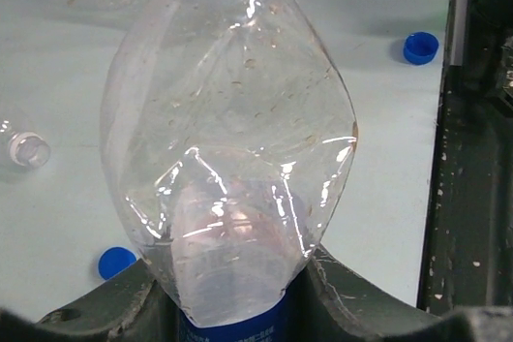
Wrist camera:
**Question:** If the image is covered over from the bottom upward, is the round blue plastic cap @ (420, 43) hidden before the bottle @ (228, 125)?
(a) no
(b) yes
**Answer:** a

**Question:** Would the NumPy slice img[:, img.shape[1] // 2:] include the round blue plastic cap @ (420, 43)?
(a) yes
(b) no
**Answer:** a

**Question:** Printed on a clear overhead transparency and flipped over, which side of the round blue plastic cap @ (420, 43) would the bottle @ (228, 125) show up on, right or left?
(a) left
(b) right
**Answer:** b

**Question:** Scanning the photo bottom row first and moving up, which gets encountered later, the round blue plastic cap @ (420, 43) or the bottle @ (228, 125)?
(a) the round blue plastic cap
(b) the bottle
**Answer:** a

